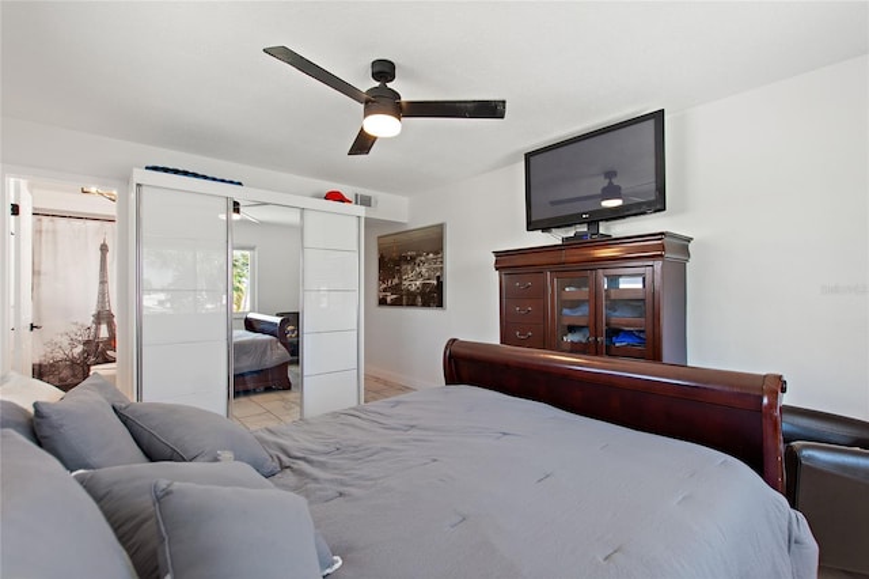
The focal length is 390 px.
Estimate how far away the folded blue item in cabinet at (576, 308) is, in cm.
302.3
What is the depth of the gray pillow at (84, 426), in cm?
100.4
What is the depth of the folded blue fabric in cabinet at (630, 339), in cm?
272.9
